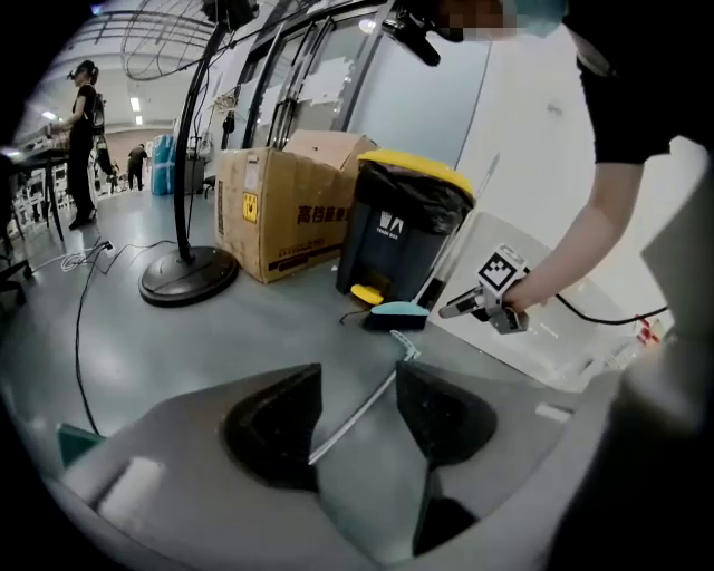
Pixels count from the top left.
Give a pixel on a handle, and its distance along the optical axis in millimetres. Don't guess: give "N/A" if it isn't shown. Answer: <359, 410>, 329 millimetres
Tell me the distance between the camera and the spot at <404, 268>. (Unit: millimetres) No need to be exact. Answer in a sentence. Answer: Relative to the camera, the spot at <404, 268> sits at a depth of 547 millimetres.
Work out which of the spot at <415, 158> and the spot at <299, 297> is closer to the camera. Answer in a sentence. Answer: Depth-wise, of the spot at <415, 158> and the spot at <299, 297>, the nearer is the spot at <415, 158>.
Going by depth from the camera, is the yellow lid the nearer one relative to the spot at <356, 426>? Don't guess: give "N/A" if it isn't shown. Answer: No.
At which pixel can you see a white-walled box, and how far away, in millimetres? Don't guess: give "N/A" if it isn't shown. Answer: N/A
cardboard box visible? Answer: Yes.
